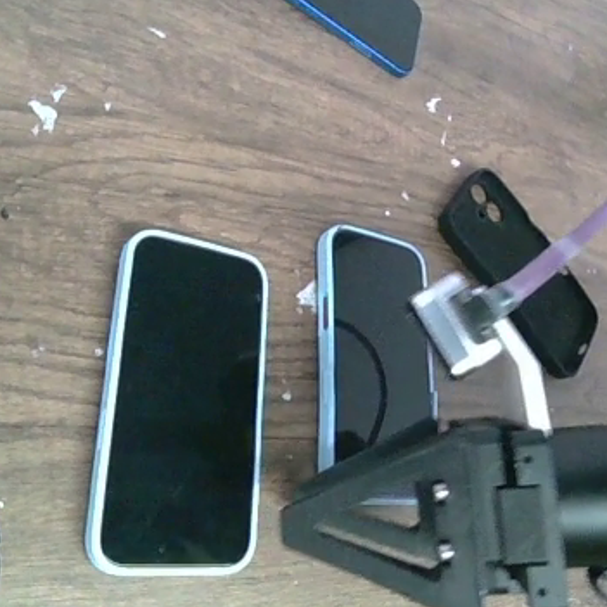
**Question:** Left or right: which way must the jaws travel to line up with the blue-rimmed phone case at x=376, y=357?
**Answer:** The blue-rimmed phone case at x=376, y=357 lies to the gripper's right.

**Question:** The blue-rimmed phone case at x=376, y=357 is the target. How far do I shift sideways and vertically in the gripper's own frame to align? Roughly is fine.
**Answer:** The in-plane displacement from the gripper axis to the blue-rimmed phone case at x=376, y=357 amounts to 0.04 m to the right and 0.13 m down.

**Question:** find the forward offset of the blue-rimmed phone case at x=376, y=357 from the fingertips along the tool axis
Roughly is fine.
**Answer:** The along-axis distance from the fingertips to the blue-rimmed phone case at x=376, y=357 works out to 0.25 m.

